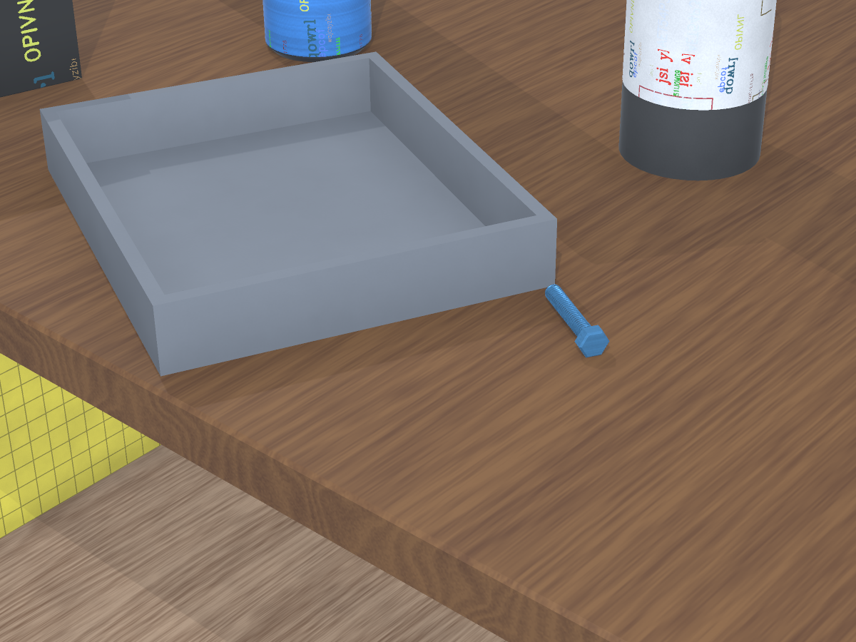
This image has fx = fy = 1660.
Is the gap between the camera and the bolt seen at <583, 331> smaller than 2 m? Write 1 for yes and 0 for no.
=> 1
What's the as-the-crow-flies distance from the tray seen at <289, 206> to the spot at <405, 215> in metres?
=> 0.060
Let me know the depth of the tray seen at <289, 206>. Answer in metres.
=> 0.842
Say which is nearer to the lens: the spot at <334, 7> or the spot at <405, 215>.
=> spot at <405, 215>
